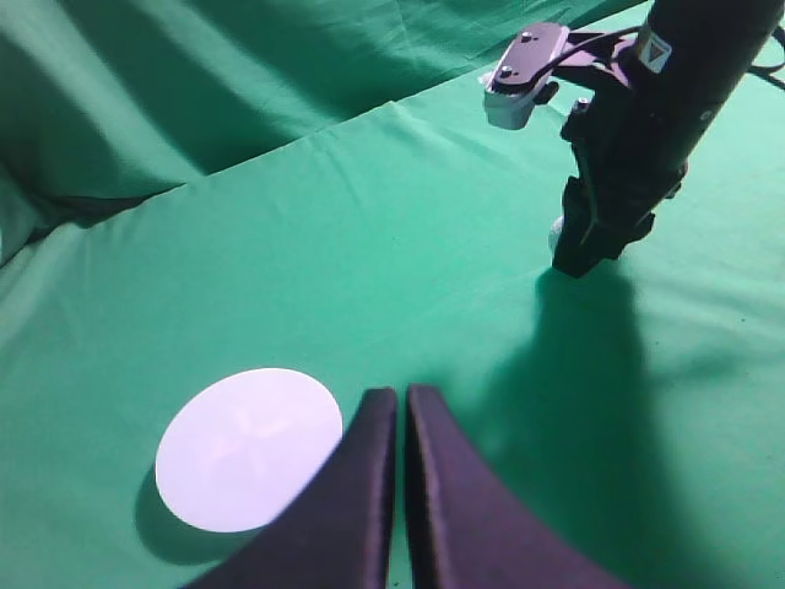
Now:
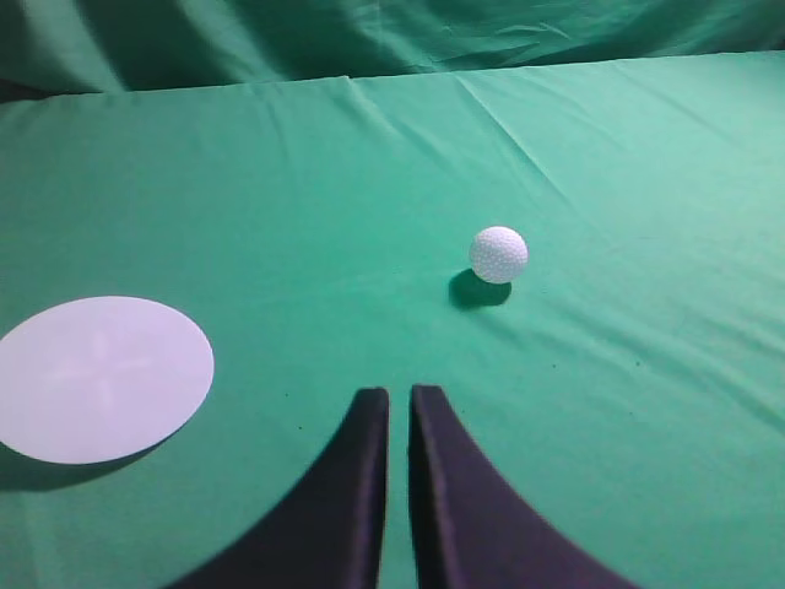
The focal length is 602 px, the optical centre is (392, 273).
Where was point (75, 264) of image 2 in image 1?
[204, 349]
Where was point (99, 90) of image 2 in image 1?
[182, 182]
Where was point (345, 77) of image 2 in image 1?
[390, 103]
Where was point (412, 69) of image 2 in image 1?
[451, 73]
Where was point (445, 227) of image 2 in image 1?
[519, 227]
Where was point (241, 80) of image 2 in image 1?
[298, 135]
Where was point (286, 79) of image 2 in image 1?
[337, 121]
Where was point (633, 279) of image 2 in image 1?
[722, 231]
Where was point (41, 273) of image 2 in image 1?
[179, 364]
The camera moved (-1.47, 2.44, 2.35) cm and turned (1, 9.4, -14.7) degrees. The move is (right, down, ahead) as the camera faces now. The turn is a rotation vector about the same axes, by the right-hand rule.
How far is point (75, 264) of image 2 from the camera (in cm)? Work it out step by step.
In image 1: (204, 349)
Lens distortion: small
Without the rotation = (204, 349) rotated by (-1, -9.4, 14.7) degrees = (73, 298)
Disparity in y = 298 - 264 = 34 px
Pixels from centre = 298 - 273 = 25 px
Depth = (focal length * move down - pixels from centre * move ahead) / disparity = (602 * 2.44 - 25 * 2.35) / 34 = (1468.88 - 58.75) / 34 = 1410.13 / 34 = 41.5 cm
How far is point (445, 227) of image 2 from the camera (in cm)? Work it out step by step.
In image 1: (519, 227)
Lens distortion: small
Without the rotation = (519, 227) rotated by (-1, -9.4, 14.7) degrees = (425, 259)
Disparity in y = 259 - 227 = 32 px
Pixels from centre = 259 - 273 = -14 px
Depth = (focal length * move down - pixels from centre * move ahead) / disparity = (602 * 2.44 - (-14) * 2.35) / 32 = (1468.88 - (-32.9)) / 32 = 1501.78 / 32 = 46.9 cm
